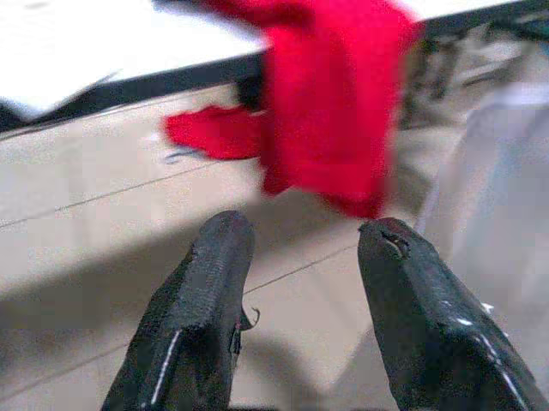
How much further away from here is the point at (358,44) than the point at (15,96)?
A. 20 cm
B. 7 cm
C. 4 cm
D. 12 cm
B

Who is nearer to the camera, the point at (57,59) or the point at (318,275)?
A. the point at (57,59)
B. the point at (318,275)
A

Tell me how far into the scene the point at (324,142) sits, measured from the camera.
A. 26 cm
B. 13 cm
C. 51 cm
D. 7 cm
A

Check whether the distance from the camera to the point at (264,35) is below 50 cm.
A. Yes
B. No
A

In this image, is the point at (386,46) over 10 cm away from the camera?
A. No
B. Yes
B

